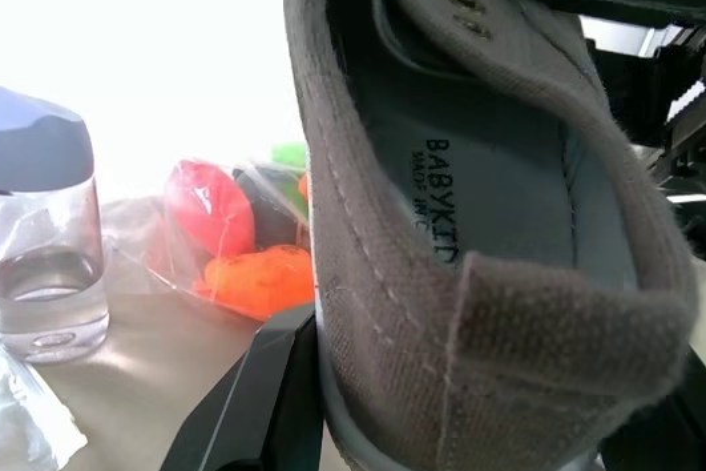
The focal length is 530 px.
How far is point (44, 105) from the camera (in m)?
0.231
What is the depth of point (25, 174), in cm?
22.8
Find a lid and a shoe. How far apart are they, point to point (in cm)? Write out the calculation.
Lid: at (36, 141), depth: about 22.6 cm
Shoe: at (507, 294), depth: about 5.2 cm
Difference across the image: about 18.6 cm
Depth difference = 22.6 - 5.2 = 17.4 cm
Total distance = sqrt(difference across the image^2 + depth difference^2) = sqrt(18.6^2 + 17.4^2) = 25.5 cm
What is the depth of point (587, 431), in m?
0.065
